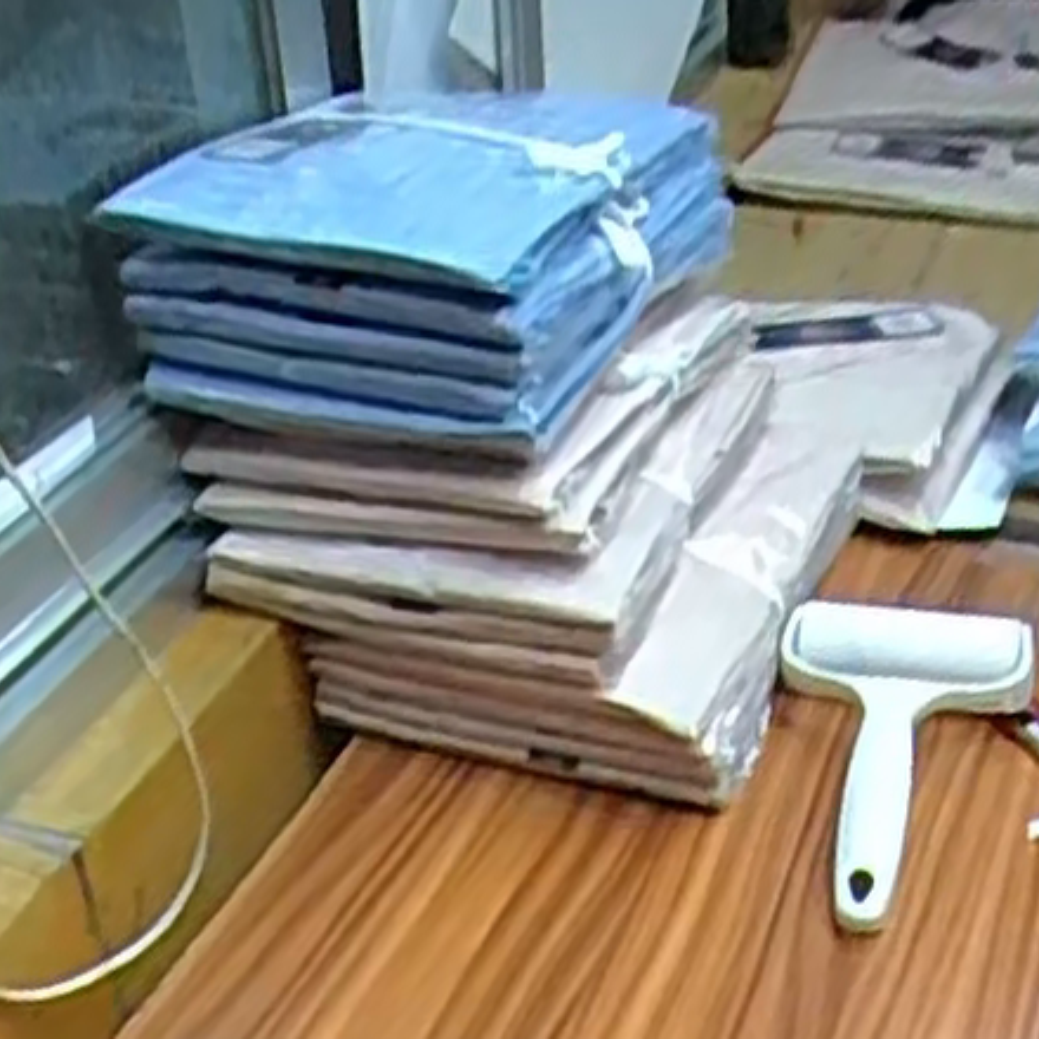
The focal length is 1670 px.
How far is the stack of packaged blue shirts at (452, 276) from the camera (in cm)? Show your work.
Endpoints: (93, 217), (728, 205)
Physical size: about 31.5 cm
Apparent size = sqrt((728 - 93)^2 + (217 - 205)^2) = 635 px
Distance from the camera = focal length * physical size / apparent size = 1670 * 31.5 / 635 = 82.8 cm
